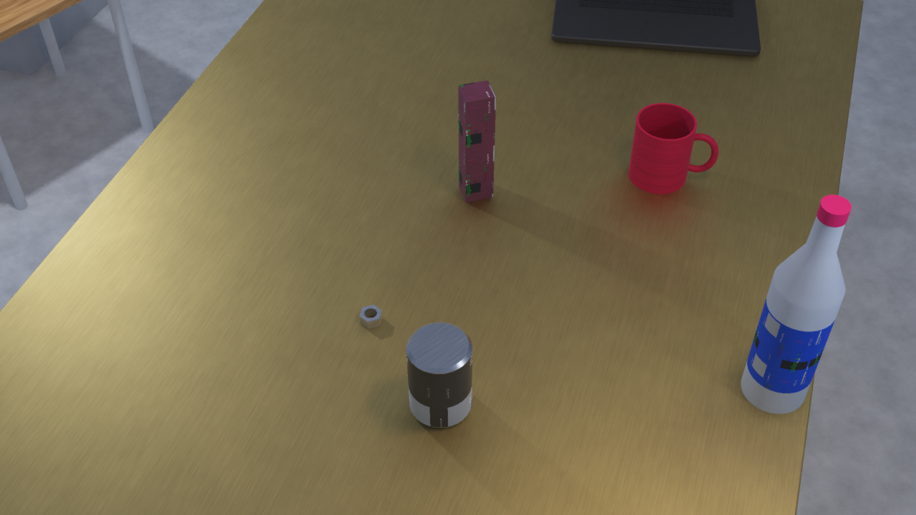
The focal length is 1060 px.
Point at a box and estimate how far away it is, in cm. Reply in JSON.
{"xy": [476, 140], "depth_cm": 143.1}
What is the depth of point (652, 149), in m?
1.47
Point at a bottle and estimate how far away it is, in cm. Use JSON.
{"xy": [798, 315], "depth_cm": 113.1}
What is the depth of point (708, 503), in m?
1.17
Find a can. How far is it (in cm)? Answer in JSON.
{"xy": [439, 374], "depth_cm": 116.2}
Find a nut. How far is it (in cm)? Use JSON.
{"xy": [371, 312], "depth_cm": 135.6}
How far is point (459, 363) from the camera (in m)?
1.17
